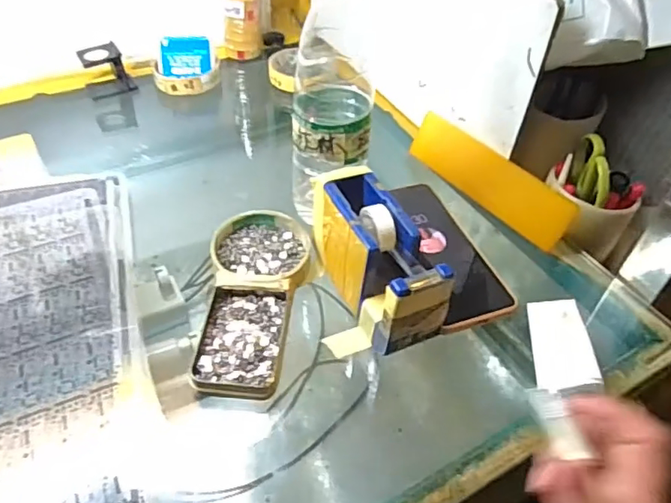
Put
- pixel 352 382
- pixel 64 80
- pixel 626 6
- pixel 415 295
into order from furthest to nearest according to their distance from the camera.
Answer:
pixel 64 80, pixel 352 382, pixel 626 6, pixel 415 295

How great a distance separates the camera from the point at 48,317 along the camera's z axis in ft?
1.31

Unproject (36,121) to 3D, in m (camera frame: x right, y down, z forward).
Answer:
(-0.368, -0.161, 0.646)

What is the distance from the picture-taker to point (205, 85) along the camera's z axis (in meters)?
0.66

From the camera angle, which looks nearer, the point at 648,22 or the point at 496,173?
the point at 648,22

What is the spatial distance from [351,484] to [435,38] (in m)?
0.46

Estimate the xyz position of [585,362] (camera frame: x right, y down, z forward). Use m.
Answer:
(0.171, 0.076, 0.373)

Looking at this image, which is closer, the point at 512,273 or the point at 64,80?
the point at 512,273

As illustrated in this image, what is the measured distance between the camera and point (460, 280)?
64.0 cm

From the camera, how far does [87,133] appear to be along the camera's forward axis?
696 mm

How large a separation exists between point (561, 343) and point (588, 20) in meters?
0.27

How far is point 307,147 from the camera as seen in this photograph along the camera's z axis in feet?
1.42

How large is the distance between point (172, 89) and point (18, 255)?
29.6cm

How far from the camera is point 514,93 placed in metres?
0.48

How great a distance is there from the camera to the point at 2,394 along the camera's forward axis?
35.4 centimetres

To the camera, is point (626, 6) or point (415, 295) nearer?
point (415, 295)

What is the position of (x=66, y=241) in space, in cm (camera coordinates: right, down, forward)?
(-23.2, -0.9, 45.6)

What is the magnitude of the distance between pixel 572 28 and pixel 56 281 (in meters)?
0.47

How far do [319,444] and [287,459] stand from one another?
0.03 meters

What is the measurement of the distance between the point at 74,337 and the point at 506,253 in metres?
0.44

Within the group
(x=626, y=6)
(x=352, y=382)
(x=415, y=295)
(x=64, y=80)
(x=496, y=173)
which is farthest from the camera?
(x=64, y=80)

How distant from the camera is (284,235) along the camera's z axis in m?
0.47

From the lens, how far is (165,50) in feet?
2.11
